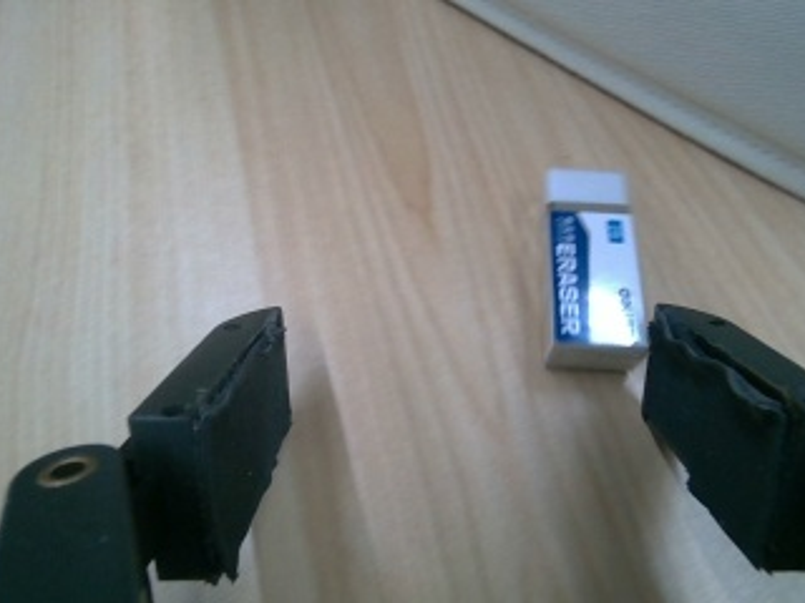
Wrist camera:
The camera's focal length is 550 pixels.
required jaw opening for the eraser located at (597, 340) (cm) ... 1.6
